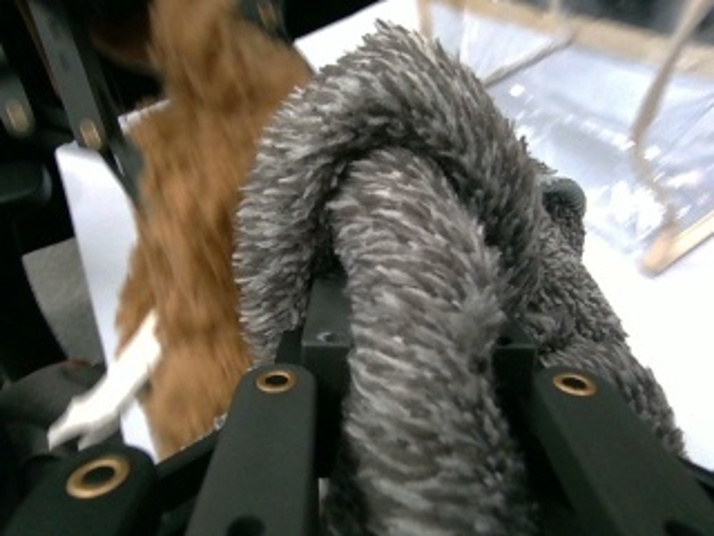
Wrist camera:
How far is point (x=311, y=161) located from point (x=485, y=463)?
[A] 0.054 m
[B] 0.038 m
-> A
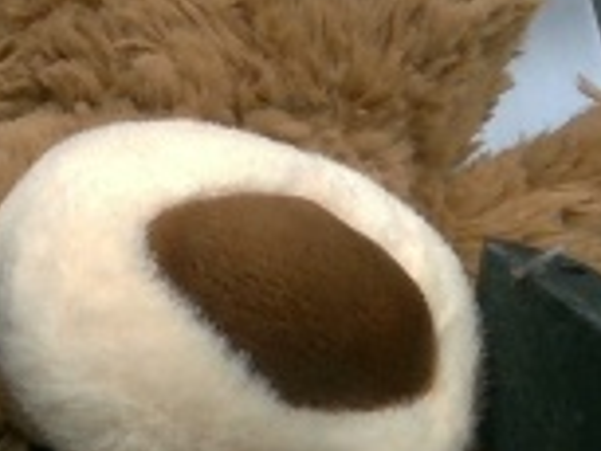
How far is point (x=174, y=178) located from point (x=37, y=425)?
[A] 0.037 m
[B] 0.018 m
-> A
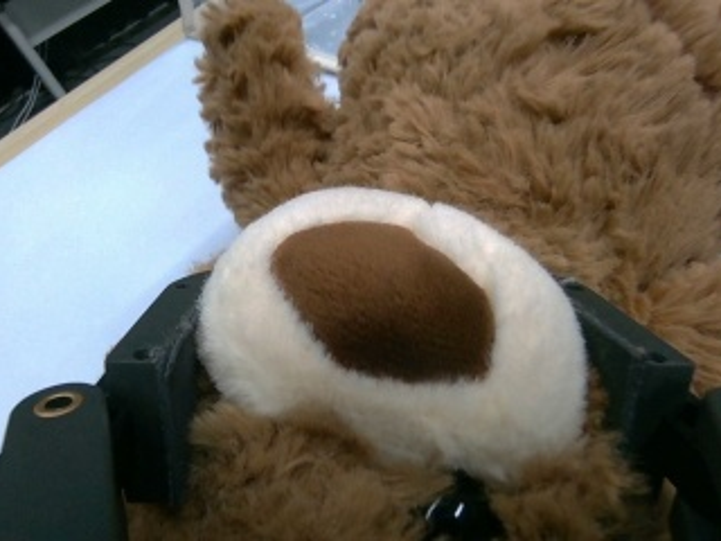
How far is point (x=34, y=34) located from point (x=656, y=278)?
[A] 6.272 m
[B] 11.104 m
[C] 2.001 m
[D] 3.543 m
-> C
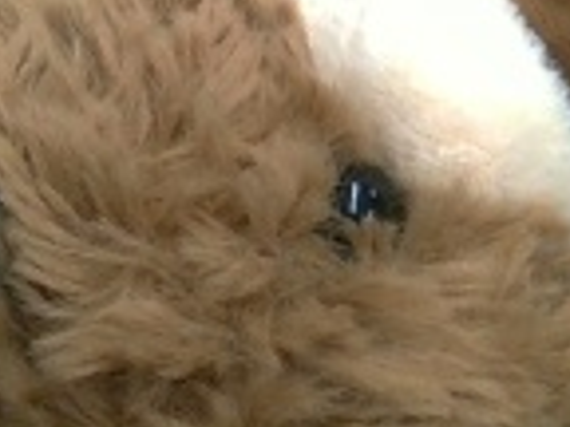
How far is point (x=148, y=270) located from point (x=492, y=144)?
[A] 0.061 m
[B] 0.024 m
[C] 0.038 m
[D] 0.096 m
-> C
